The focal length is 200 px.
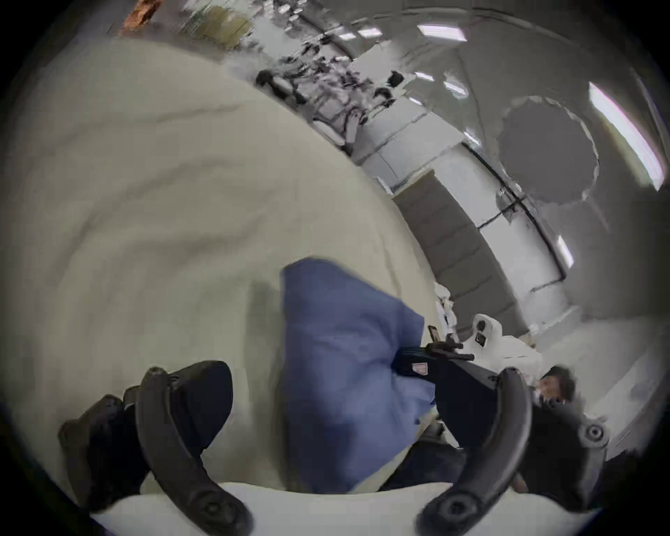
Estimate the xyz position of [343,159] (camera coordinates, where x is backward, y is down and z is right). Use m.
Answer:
(-0.786, -0.480, 0.034)

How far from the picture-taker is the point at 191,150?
16.0 centimetres

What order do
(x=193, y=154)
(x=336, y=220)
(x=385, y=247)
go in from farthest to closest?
(x=385, y=247), (x=336, y=220), (x=193, y=154)

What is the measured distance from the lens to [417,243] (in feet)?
3.517

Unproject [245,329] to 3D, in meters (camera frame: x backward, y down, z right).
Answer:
(-0.130, 0.044, -0.065)

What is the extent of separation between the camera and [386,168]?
2.828 m

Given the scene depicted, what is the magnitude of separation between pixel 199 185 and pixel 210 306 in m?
0.121

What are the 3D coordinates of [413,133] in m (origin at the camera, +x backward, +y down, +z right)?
(-2.600, -2.227, 1.286)

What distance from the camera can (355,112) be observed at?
6.434 ft

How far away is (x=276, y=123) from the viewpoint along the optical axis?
0.414 metres

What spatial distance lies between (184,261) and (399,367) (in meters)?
0.260

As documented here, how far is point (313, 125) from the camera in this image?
6.462 feet

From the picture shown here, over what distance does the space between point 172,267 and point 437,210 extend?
1.259m

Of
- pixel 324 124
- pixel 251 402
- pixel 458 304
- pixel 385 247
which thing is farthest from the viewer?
pixel 324 124

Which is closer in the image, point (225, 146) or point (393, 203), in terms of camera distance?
point (225, 146)

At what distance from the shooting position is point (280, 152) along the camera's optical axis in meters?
0.331

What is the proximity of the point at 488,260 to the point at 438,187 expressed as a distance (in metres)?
0.569

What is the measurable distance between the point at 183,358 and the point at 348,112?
281.0 centimetres

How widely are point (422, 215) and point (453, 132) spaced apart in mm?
2323

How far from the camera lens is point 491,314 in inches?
29.09

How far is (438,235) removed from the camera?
3.379 ft

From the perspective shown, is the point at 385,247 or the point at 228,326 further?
the point at 385,247
